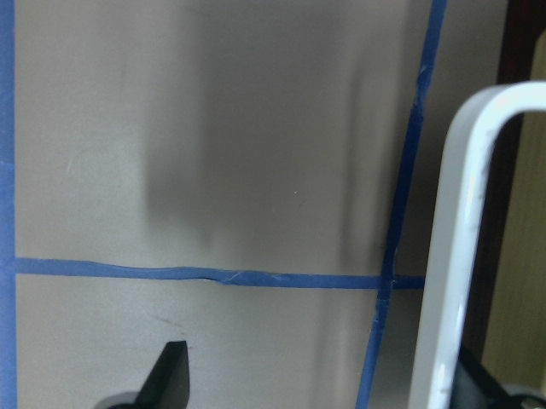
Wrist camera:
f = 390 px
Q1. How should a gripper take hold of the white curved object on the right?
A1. Close the jaws around its narrow bar from both sides and grip it firmly without twisting.

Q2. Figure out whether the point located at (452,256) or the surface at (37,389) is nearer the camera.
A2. the point located at (452,256)

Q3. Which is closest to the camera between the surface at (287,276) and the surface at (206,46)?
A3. The surface at (206,46), I think.

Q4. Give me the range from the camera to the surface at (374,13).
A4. The depth is 25cm.

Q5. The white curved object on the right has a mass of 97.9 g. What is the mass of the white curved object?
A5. The white curved object has a mass of 97.9 g.

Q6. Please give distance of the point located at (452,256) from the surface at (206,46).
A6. It comes to 17cm.

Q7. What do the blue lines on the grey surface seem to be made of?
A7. Adhesive tape

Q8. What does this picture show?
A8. A close-up view of a grey surface marked with strips of blue tape, with a white curved object at the right and dark gripper parts along the bottom edge.

